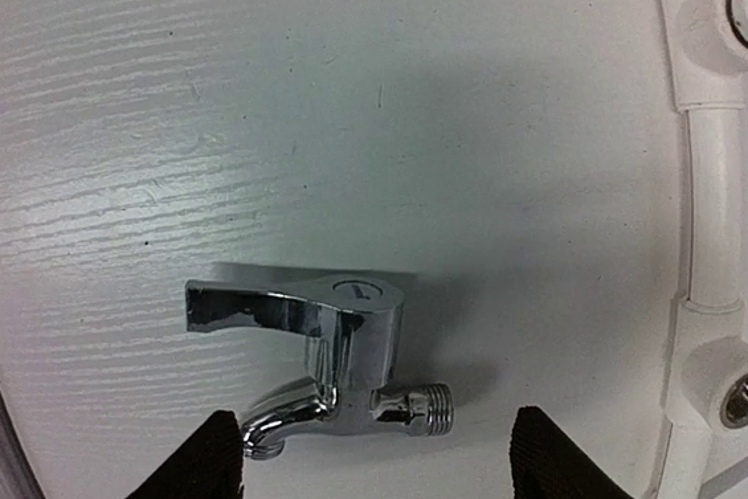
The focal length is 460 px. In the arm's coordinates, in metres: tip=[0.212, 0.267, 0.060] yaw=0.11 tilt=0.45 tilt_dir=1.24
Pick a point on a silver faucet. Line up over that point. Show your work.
Silver faucet: at (348, 314)
Where the gripper would land: (357, 360)
Gap right in the image ≈ -0.003 m
Gap up in the image ≈ 0.016 m
Image right, in the arm's axes = (cos(yaw), sin(yaw)) = (cos(0.11), sin(0.11)) = (0.994, 0.110)
Image up, in the arm's axes = (-sin(yaw), cos(yaw)) = (-0.110, 0.994)
Move = gap right · image right + gap up · image up = -0.003 · (0.994, 0.110) + 0.016 · (-0.110, 0.994) = (-0.005, 0.016) m
New position = tip + move = (0.212, 0.267) + (-0.005, 0.016) = (0.207, 0.283) m
Length of the move = √((-0.005)² + 0.016²) = 0.017 m
Lined up already (within 0.02 m)? 0.017 < 0.02, so yes
